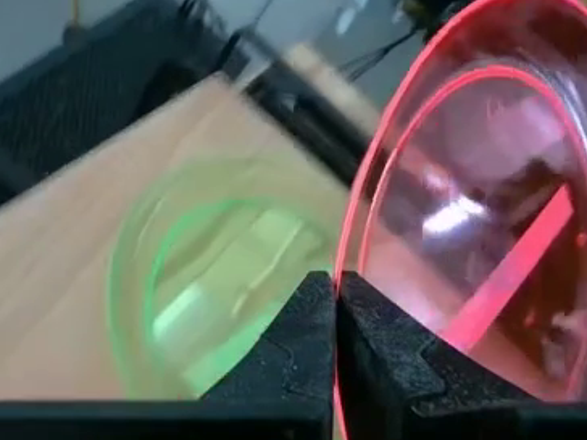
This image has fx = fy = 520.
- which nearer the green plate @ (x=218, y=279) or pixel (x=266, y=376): pixel (x=266, y=376)
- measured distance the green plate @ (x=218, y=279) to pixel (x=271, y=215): 4.8 centimetres
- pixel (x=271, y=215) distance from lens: 23.6 centimetres
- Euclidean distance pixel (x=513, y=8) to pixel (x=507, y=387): 12.1 centimetres
